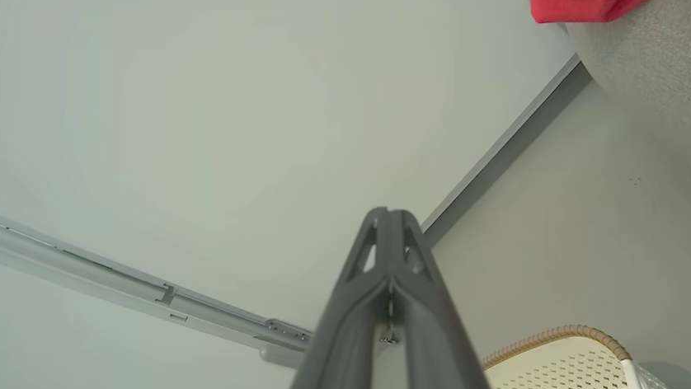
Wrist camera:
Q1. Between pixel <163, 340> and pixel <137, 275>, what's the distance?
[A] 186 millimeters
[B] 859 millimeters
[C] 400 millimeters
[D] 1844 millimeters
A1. A

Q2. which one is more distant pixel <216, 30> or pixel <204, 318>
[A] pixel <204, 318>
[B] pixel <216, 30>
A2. A

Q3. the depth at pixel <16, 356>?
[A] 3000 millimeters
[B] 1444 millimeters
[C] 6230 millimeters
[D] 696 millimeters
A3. D

